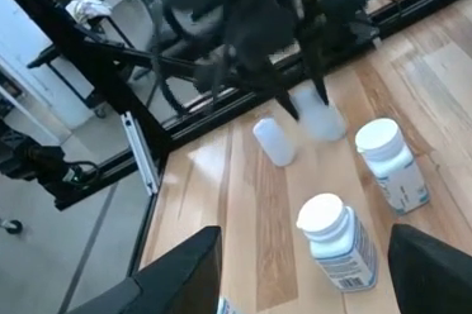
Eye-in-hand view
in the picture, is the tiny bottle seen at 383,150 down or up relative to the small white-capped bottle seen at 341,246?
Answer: Up.
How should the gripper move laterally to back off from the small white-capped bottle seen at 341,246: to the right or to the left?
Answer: Left.
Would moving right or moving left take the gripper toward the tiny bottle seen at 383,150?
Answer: Right.
